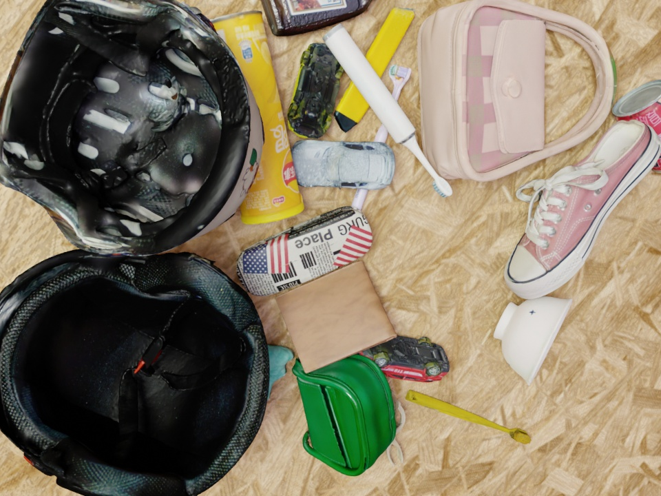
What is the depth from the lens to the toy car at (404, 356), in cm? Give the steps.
Edges: (359, 353), (447, 357)
True span across the line of sight ≈ 10.8 cm
Span in the image = √((447 − 359)² + (357 − 353)²) = 88 px
Focal length ≈ 630 px
Depth = focal length × true span / span in the image = 630 × 10.8 / 88 = 77.3 cm
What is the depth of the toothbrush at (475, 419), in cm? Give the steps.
Edges: (407, 393), (530, 440)
True span across the line of sight ≈ 17.4 cm
Span in the image = √((530 − 407)² + (440 − 393)²) = 132 px
Depth = focal length × true span / span in the image = 630 × 17.4 / 132 = 83.0 cm
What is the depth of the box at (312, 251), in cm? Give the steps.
Edges: (239, 280), (369, 224)
True span across the line of sight ≈ 16.4 cm
Span in the image = √((369 − 239)² + (280 − 224)²) = 142 px
Depth = focal length × true span / span in the image = 630 × 16.4 / 142 = 72.8 cm
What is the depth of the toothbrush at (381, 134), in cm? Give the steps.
Edges: (402, 66), (361, 209)
True span across the line of sight ≈ 17.2 cm
Span in the image = √((402 − 361)² + (209 − 66)²) = 149 px
Depth = focal length × true span / span in the image = 630 × 17.2 / 149 = 72.7 cm
